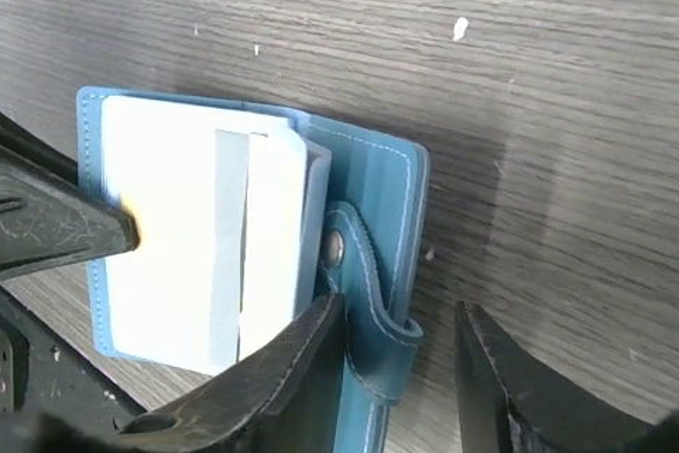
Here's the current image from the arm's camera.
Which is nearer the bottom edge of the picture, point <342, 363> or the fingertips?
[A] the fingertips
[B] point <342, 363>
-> [B] point <342, 363>
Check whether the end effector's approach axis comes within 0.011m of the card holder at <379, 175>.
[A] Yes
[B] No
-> [B] No
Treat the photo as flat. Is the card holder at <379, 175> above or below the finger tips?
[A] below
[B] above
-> [B] above
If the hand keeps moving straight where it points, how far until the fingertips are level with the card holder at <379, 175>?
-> 25mm.
